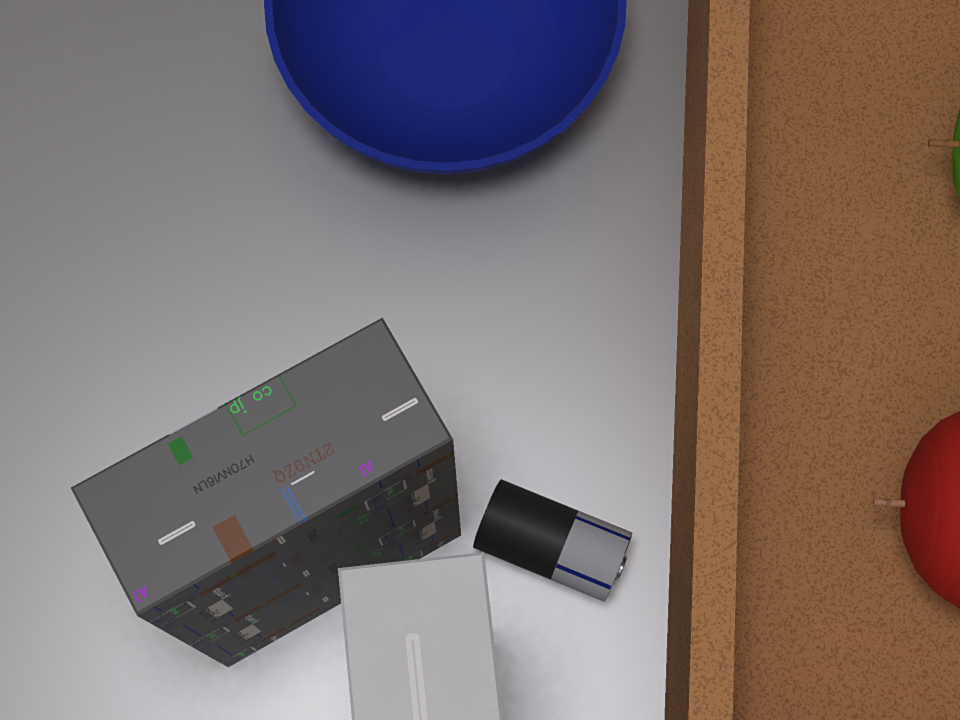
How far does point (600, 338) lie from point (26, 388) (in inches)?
8.28

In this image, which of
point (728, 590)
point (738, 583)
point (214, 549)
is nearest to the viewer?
point (214, 549)

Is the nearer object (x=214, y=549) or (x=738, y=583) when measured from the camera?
(x=214, y=549)

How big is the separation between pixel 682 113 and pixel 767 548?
0.553ft

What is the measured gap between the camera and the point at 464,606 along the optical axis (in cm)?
43.0

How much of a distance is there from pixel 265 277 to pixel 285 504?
0.205 meters

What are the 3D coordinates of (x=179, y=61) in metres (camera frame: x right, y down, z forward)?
(-0.115, -0.114, 0.670)

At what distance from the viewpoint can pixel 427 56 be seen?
66.6 centimetres

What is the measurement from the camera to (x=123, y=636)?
61.5 cm

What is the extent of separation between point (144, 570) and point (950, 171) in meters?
0.353

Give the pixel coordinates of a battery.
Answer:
(552, 540)

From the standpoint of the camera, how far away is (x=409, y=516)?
1.746 ft

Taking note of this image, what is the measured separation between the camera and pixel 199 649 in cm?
54.7

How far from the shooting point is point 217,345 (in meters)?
0.642

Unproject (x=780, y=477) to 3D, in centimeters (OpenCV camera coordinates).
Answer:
(10.7, 4.2, 62.5)

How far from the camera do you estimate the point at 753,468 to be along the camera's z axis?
2.052ft

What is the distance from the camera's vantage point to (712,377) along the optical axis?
22.04 inches

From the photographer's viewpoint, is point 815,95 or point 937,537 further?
point 815,95
